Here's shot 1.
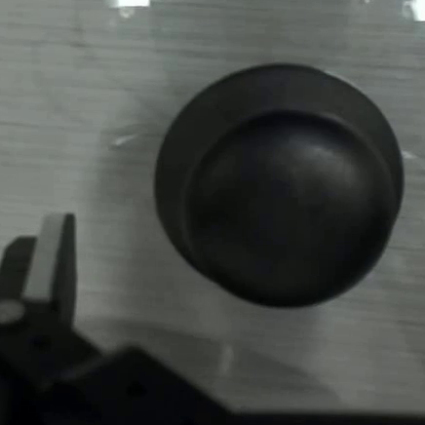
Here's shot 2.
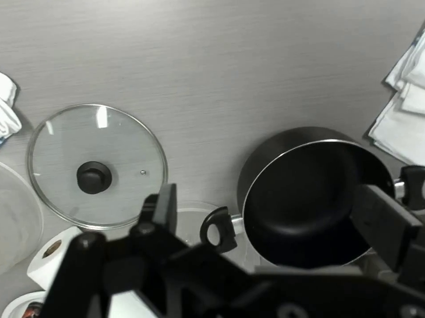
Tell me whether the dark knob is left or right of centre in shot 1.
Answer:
Right
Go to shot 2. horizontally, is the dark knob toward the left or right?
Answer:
Left
